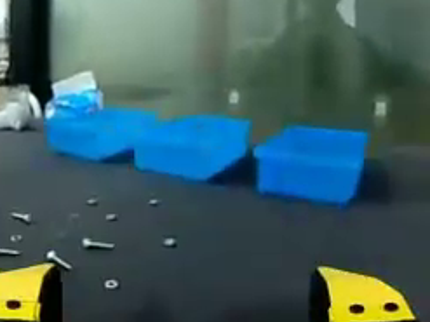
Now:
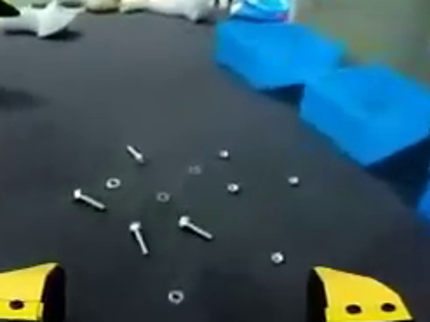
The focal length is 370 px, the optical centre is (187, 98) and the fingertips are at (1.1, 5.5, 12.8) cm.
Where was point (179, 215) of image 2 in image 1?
[80, 241]
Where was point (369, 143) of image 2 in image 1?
[202, 164]
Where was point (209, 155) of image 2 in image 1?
[81, 205]
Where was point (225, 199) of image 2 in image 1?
[108, 224]
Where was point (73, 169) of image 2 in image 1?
out of view
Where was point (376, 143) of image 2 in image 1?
[208, 161]
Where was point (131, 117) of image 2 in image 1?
[5, 196]
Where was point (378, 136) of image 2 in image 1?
[208, 154]
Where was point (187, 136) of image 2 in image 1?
[57, 198]
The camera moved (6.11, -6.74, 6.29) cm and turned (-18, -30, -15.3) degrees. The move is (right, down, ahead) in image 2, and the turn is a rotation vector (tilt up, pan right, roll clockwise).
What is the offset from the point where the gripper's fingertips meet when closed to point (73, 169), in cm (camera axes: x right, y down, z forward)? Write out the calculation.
Same point in image 1: out of view, so can't triangulate
Depth ≈ 29.1 cm
Right of the camera ≈ -9.4 cm
Down from the camera ≈ 5.9 cm
Offset = (right, down, depth) - fingertips = (-9.4, 5.9, 29.1) - (1.1, 5.5, 12.8) = (-10.5, 0.4, 16.3) cm
Is that point where the fingertips would close? no
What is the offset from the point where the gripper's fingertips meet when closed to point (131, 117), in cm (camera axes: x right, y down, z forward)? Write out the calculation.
Same point in image 1: (5, 196)
Lens distortion: too large to triangulate
Depth ≈ 37.4 cm
Right of the camera = (x - centre x) · depth / focal length = (131 - 187) · 37.4 / 370 = -5.7 cm
Down from the camera = (y - centre y) · depth / focal length = (117 - 98) · 37.4 / 370 = 1.9 cm
Offset = (right, down, depth) - fingertips = (-5.7, 1.9, 37.4) - (1.1, 5.5, 12.8) = (-6.8, -3.6, 24.6) cm
Is that point where the fingertips would close? no
